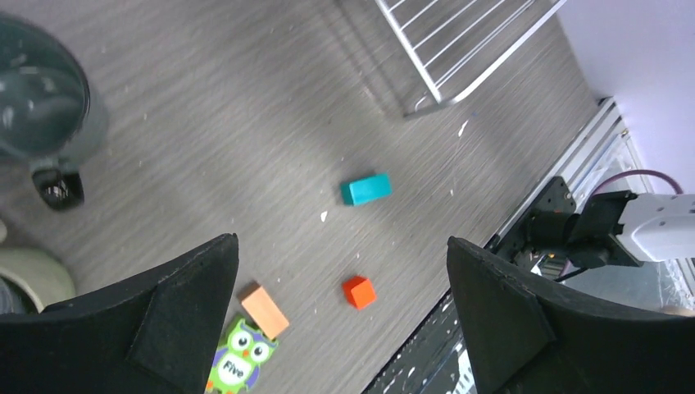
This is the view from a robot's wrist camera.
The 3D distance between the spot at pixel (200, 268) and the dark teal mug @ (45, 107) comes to 0.279 m.
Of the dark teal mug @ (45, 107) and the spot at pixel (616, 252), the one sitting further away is the spot at pixel (616, 252).
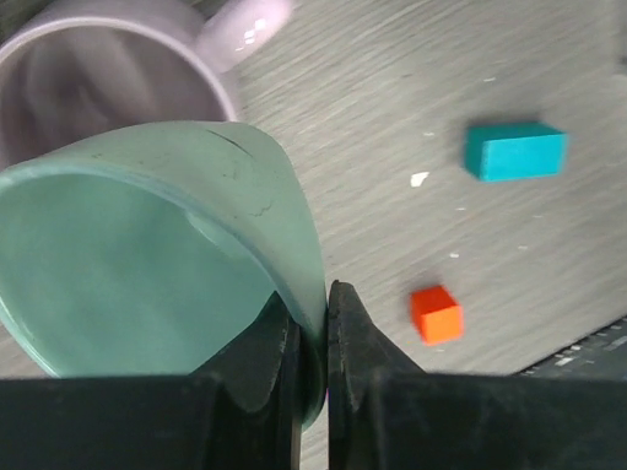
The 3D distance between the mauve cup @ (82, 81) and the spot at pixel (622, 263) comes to 0.370 m.
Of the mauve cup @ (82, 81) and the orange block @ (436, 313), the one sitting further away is the orange block.
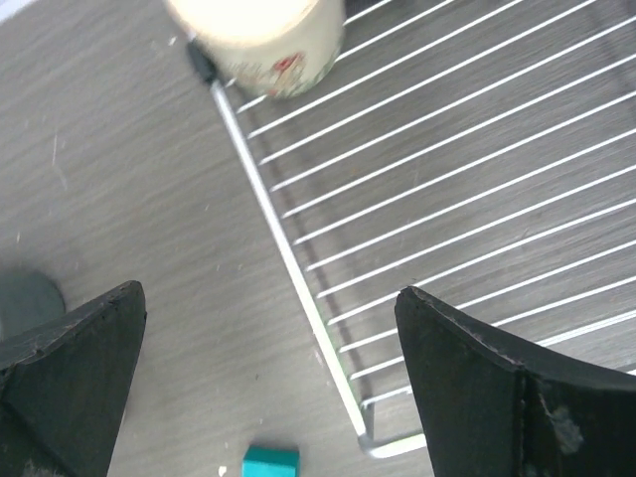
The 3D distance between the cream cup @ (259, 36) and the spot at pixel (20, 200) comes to 0.344 m.
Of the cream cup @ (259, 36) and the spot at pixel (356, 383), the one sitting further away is the spot at pixel (356, 383).
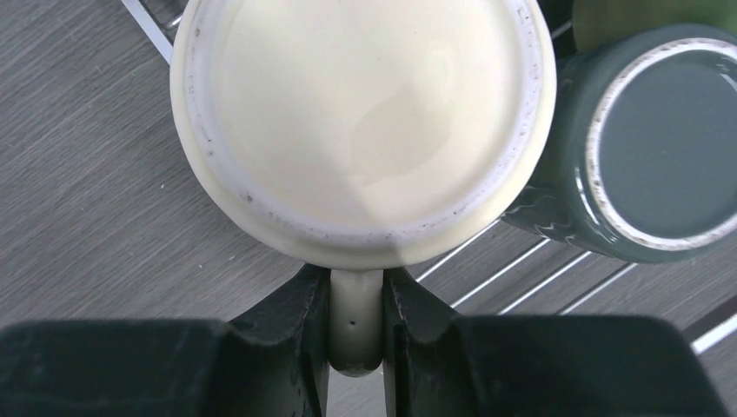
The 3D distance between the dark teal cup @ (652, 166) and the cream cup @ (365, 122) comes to 0.103 m.
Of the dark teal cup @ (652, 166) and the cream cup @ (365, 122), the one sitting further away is the dark teal cup.
